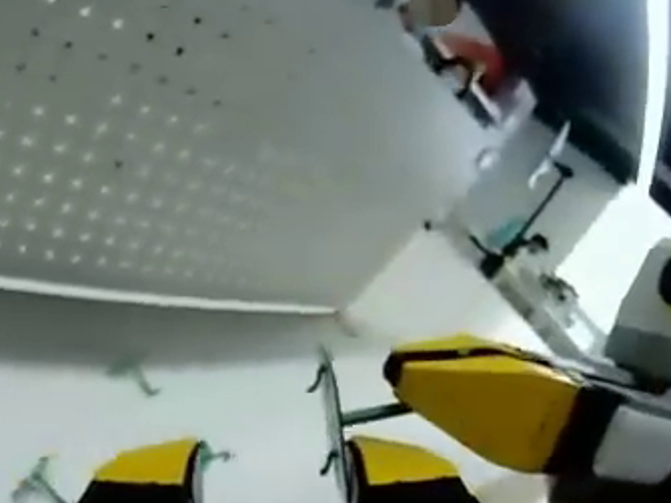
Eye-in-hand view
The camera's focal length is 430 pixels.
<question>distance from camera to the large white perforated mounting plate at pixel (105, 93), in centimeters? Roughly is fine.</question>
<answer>25 cm.</answer>
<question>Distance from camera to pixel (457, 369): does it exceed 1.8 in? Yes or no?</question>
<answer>Yes.</answer>
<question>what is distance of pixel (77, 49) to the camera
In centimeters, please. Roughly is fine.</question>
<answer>22 cm.</answer>
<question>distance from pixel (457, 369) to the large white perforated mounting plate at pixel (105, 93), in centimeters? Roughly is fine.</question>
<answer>28 cm.</answer>
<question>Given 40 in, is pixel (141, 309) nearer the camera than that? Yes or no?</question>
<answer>Yes.</answer>
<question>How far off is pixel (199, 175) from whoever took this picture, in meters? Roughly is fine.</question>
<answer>0.36 m.</answer>
